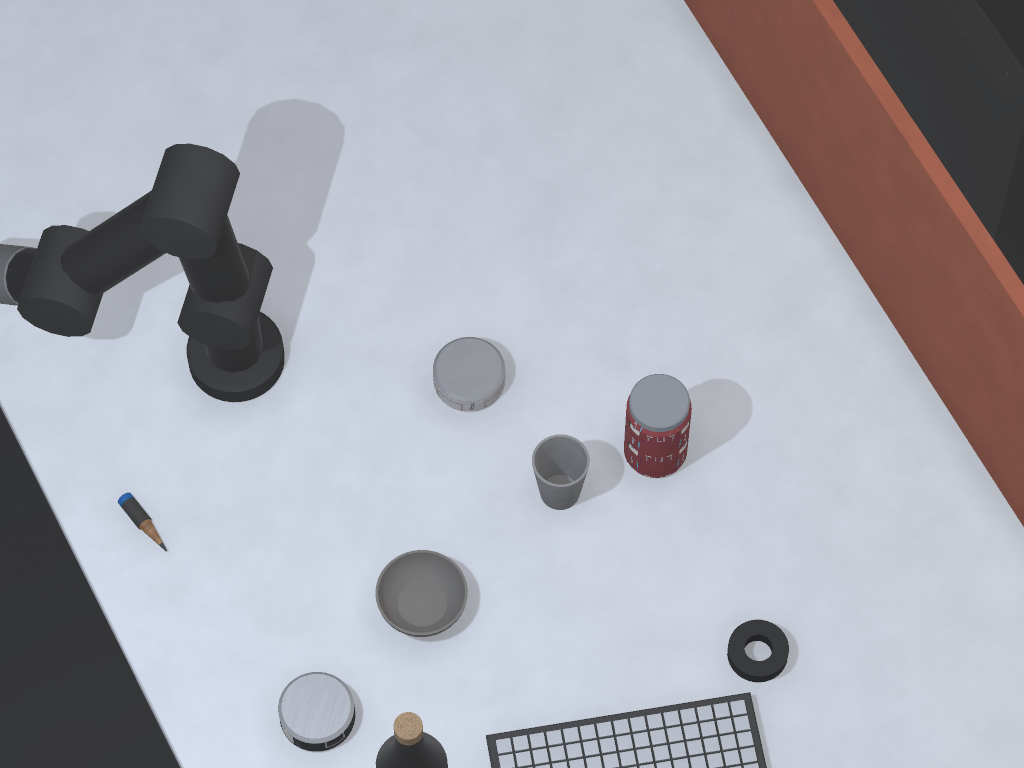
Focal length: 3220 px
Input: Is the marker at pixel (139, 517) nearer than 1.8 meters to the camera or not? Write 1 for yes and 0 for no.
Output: 0
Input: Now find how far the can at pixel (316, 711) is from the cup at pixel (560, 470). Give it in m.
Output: Roughly 0.41 meters.
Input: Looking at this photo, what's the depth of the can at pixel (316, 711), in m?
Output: Roughly 3.58 meters.
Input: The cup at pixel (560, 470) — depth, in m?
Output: Roughly 3.74 meters.
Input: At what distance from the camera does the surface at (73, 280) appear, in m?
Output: Roughly 3.55 meters.
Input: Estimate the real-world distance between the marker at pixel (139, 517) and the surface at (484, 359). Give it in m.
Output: Roughly 0.44 meters.
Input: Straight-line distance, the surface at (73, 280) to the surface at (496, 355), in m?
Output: Roughly 0.53 meters.
